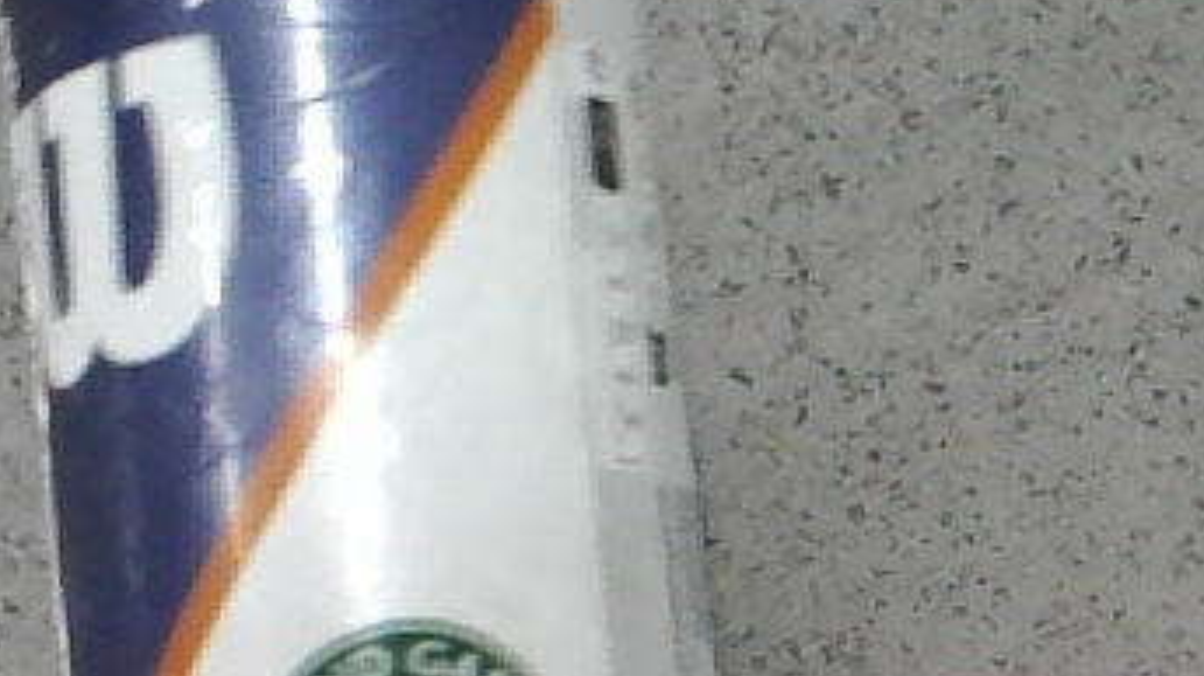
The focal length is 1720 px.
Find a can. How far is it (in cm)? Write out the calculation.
Pixel: (344, 257)
Opposite edges: (66, 664), (702, 588)
Size in the image = sqrt((702 - 66)^2 + (664 - 588)^2) = 641 px
Real size ≈ 5.4 cm
Distance from the camera = focal length * real size / size in the image = 1720 * 5.4 / 641 = 14.5 cm
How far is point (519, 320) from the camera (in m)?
0.139
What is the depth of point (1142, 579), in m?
0.275
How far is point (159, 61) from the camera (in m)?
0.136
